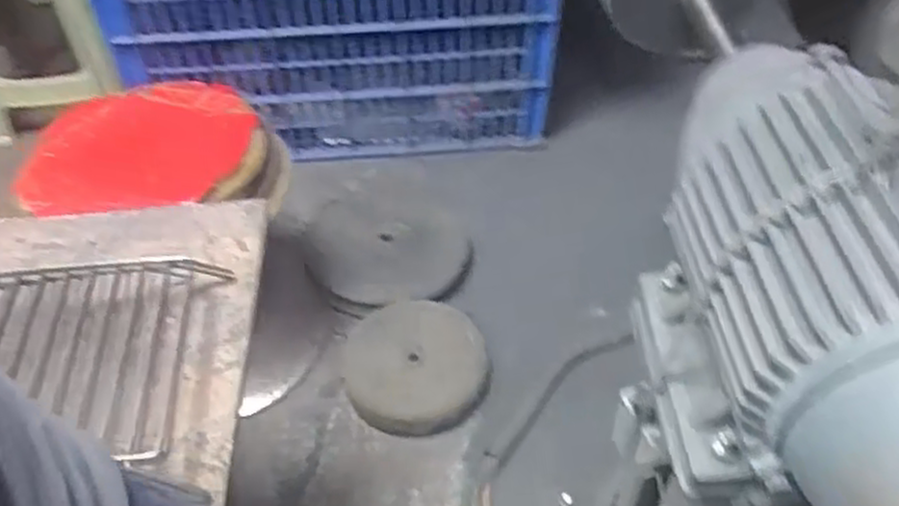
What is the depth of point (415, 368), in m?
1.133
